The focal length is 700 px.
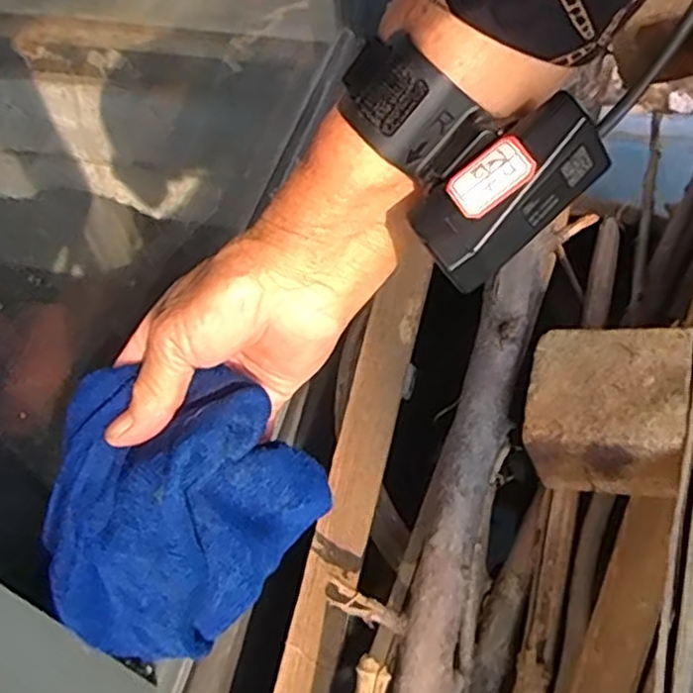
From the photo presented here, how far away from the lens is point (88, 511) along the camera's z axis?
304mm

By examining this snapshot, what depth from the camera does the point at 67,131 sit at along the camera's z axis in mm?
1024

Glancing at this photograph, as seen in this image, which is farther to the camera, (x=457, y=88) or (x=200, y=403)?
(x=200, y=403)

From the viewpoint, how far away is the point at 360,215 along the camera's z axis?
27.7 cm

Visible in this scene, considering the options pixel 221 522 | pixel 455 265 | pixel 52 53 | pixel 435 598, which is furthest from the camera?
pixel 52 53

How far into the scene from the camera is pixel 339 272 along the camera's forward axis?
0.288 metres

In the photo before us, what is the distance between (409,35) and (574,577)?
1.175 ft

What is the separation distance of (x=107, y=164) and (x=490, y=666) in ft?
3.075

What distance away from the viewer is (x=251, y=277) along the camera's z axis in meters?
0.283

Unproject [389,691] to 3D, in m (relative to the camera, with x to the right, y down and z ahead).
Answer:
(0.024, 0.194, 0.393)

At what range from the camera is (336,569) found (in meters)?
0.474

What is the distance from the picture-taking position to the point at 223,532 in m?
0.294

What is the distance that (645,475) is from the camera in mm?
419

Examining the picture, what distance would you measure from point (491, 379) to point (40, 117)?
2.850 ft

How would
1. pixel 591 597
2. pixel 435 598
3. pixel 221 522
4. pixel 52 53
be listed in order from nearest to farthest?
pixel 221 522
pixel 435 598
pixel 591 597
pixel 52 53

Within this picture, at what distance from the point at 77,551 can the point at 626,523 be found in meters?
0.331

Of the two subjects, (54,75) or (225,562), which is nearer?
(225,562)

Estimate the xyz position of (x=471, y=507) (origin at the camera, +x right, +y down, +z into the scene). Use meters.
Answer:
(0.077, 0.098, 0.427)

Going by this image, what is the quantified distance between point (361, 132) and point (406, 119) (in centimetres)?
1.8

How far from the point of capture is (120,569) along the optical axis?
289 mm

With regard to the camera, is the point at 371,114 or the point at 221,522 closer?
the point at 371,114

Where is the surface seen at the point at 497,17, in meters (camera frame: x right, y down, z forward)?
(0.051, -0.111, 0.236)

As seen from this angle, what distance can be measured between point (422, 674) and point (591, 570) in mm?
142
